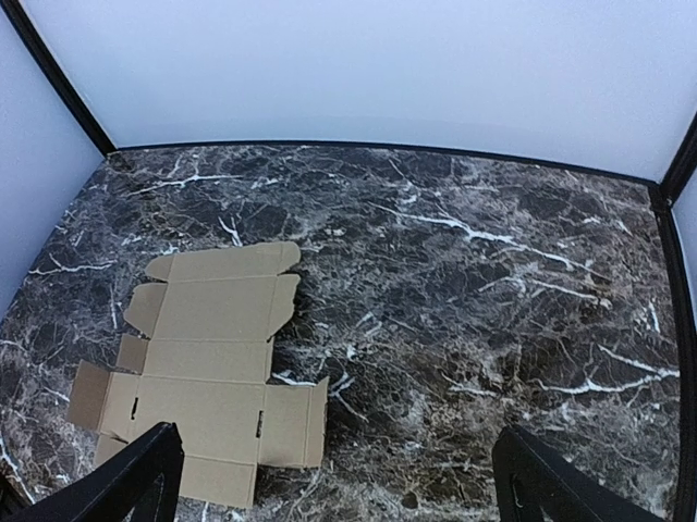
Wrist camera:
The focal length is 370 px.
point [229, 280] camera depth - 47.9 cm
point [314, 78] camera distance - 52.2 cm
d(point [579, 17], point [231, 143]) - 61.8 cm
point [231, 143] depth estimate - 67.7 cm
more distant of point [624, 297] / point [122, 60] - point [122, 60]
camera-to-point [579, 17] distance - 31.5 cm
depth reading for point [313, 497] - 31.5 cm
